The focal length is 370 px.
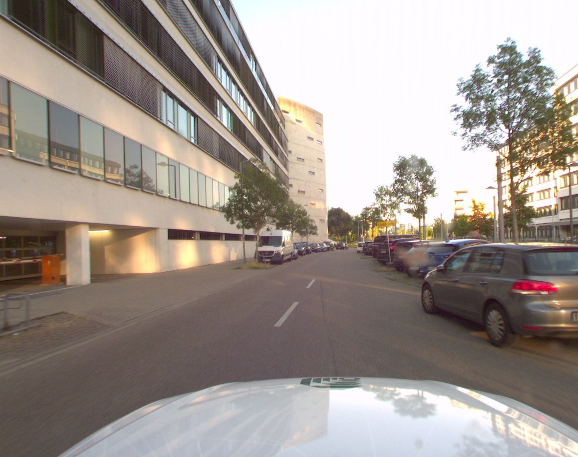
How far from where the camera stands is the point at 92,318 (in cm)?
796

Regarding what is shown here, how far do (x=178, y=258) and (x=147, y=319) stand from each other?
14359 mm

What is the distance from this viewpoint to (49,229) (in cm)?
1817

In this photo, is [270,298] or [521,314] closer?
[521,314]

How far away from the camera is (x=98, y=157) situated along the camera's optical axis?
15223 millimetres

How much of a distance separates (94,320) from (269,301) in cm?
396

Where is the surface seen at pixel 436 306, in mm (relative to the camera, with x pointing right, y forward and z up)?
(3054, 7235, -1585)

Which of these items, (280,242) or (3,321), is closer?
(3,321)

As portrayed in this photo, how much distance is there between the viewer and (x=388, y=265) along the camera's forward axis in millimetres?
19889

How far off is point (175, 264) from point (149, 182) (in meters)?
4.93

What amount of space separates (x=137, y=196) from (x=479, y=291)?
53.4ft

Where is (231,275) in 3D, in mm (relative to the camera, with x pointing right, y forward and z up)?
(-2602, 17584, -2223)

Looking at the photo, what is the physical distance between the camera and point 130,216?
17.4m

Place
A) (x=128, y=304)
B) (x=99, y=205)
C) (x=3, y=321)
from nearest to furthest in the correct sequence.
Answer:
(x=3, y=321) → (x=128, y=304) → (x=99, y=205)

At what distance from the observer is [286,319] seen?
737 cm

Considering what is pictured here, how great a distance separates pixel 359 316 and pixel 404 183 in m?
15.2

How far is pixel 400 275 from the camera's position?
16251 millimetres

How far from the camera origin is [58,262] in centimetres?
1508

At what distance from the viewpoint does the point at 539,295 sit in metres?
4.43

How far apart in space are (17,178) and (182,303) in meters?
6.43

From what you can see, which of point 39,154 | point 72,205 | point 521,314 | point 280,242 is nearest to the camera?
point 521,314

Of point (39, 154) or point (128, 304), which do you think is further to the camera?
point (39, 154)

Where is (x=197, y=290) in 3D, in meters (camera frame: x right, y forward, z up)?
(-2.97, 12.45, -2.05)
